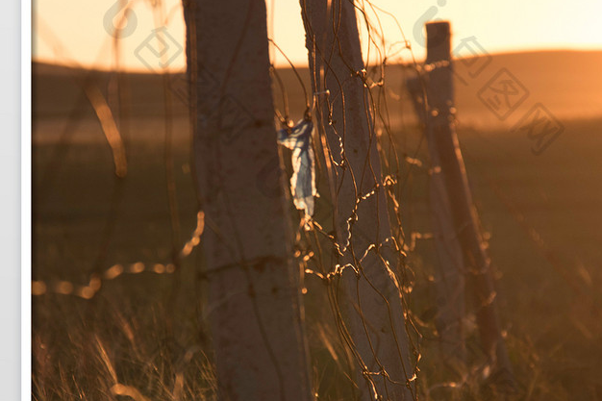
Estimate the real-world distance between the blue cloth tied to wire near (301, 163) and the fence post near (244, 233).
~1.2ft

